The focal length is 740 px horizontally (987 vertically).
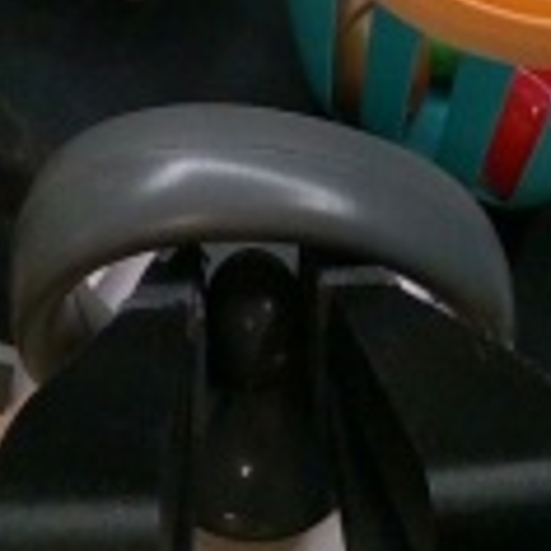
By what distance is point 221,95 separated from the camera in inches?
13.18

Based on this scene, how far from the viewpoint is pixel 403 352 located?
0.323 feet

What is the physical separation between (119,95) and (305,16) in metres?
0.101

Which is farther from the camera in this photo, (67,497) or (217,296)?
(217,296)

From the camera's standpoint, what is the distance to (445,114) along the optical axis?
274mm

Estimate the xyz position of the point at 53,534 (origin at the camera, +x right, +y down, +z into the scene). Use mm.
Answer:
(-22, 19, 72)

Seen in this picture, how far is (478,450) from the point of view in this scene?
0.263ft

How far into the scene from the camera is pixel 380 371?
0.094m

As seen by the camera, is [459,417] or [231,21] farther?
[231,21]

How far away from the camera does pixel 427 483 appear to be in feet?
0.255

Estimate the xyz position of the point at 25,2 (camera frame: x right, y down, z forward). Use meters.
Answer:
(-0.127, -0.104, 0.356)

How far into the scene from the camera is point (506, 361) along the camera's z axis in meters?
0.095

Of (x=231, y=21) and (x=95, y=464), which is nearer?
(x=95, y=464)

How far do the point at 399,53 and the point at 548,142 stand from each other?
0.185 ft

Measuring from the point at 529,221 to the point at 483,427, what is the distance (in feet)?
0.804

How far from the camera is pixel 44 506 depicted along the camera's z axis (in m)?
0.073

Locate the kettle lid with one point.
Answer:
[259, 301]
